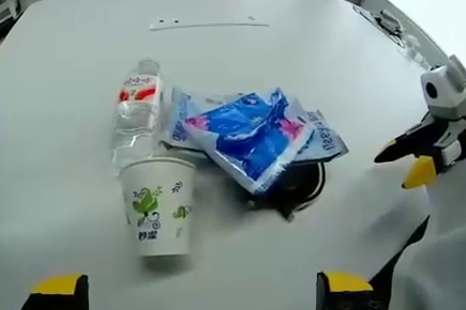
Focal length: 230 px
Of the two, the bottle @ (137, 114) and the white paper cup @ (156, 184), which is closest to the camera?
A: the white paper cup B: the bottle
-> A
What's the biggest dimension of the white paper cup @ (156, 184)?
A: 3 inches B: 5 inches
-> A
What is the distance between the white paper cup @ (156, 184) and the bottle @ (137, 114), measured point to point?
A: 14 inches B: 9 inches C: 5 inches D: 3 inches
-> D
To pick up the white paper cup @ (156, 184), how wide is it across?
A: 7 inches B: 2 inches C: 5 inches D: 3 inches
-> B
